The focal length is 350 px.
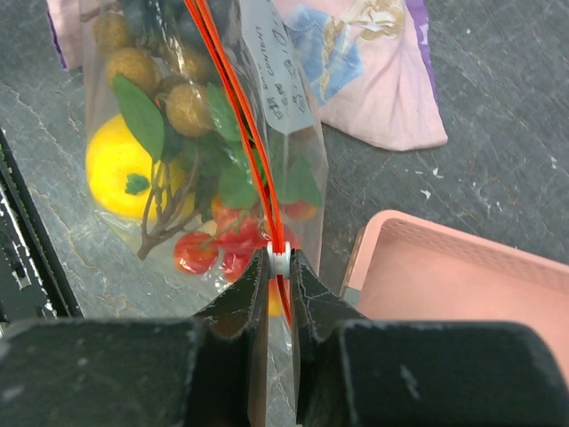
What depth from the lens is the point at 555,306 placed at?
34.2cm

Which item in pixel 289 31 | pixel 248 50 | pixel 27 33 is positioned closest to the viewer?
pixel 248 50

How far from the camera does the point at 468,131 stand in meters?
0.357

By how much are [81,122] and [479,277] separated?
422 millimetres

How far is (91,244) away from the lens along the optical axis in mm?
327

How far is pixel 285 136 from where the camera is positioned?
173 millimetres

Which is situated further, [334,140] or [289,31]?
[334,140]

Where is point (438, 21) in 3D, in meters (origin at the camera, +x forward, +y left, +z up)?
(0.367, -0.165, 0.206)

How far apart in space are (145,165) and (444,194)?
28.6cm

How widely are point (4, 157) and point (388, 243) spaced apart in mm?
383

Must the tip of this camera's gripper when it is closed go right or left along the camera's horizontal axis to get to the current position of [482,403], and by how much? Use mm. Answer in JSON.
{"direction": "right", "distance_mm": 19}

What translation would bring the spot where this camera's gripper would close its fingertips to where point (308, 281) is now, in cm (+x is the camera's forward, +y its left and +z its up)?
(-4.5, -0.9, -0.3)

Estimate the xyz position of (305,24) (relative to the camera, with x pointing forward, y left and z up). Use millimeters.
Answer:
(309, -19, 170)

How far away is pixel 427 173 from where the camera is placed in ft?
1.150

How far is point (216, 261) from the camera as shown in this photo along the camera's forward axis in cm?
18.4

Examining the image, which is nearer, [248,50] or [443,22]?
[248,50]

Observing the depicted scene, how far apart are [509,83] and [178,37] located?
0.353 meters

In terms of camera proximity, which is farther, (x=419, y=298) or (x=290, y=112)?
(x=419, y=298)

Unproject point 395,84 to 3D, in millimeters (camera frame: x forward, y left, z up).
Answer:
(324, -104, 122)

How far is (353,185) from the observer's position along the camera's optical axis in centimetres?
34.6

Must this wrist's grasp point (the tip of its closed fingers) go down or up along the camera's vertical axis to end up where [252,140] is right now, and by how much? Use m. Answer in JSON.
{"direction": "up", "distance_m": 0.047}

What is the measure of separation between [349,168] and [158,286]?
0.218m

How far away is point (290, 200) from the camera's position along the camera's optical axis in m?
0.183

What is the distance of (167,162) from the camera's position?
0.623 ft

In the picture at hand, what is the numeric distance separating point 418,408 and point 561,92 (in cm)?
46.4

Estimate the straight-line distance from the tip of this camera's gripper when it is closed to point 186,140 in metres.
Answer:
0.082

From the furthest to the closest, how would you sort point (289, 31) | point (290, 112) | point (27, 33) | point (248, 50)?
point (27, 33), point (289, 31), point (290, 112), point (248, 50)
